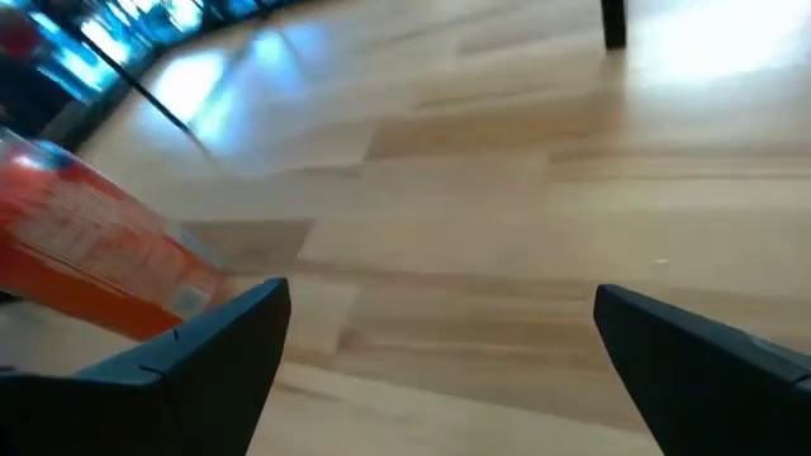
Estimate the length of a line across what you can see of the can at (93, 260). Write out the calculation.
True size ≈ 6.5 cm
Endpoints: (72, 317), (121, 189)
Size in the image = √((121 - 72)² + (317 - 189)²) = 137 px
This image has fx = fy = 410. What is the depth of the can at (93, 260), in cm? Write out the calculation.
Depth = focal length × true size / size in the image = 410 × 6.5 / 137 = 19.5 cm
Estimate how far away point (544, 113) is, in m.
0.227
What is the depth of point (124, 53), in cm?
63.8
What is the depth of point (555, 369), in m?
0.152
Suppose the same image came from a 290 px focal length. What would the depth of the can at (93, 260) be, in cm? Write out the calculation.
Depth = focal length × true size / size in the image = 290 × 6.5 / 137 = 13.8 cm
